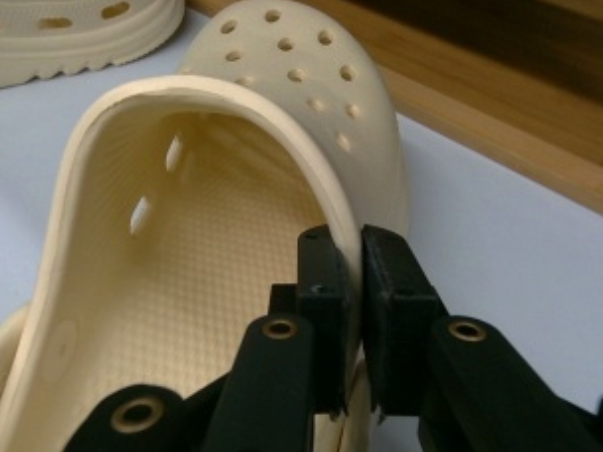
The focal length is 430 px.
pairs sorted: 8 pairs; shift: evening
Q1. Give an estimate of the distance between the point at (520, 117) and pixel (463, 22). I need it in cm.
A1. 10.3 cm

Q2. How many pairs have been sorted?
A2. 8 pairs

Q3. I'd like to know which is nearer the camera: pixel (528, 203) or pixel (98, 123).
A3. Pixel (98, 123)

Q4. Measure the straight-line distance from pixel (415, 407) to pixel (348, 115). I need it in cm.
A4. 10.0 cm

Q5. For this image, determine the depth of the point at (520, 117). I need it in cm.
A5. 24.3 cm

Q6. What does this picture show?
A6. A black gripper pinches the edge of a cream clog, with other cream clogs nearby on a pale surface.

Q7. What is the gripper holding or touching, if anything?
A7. It is holding the rim of a cream clog.

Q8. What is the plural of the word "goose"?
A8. Geese

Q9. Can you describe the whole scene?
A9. Cream-coloured clogs with holes in them sit on a pale bluish surface, with a wooden edge running along the upper right. In front, a black two-fingered gripper with brass-coloured round fittings has hold of the rim of one clog. Part of another clog with a ridged sole shows at the upper left.

